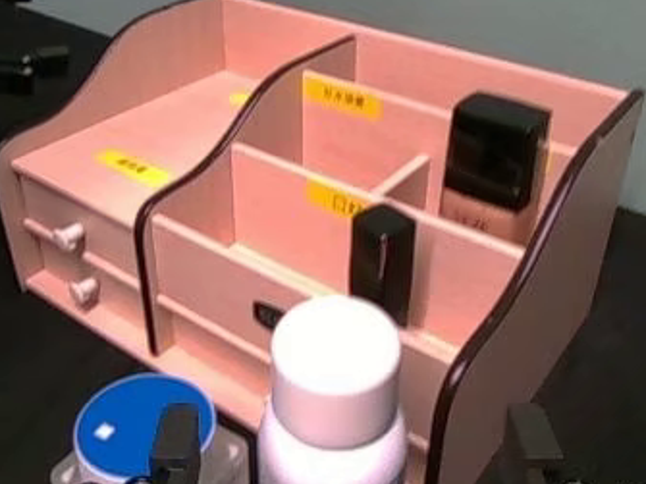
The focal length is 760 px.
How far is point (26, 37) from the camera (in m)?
0.823
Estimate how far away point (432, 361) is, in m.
0.274
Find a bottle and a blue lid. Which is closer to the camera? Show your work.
Bottle: at (332, 436), depth ≈ 19.8 cm
Blue lid: at (114, 429), depth ≈ 28.8 cm
Compare the depths: 19.8 < 28.8
Closer to the camera: bottle
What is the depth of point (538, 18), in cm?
53.5
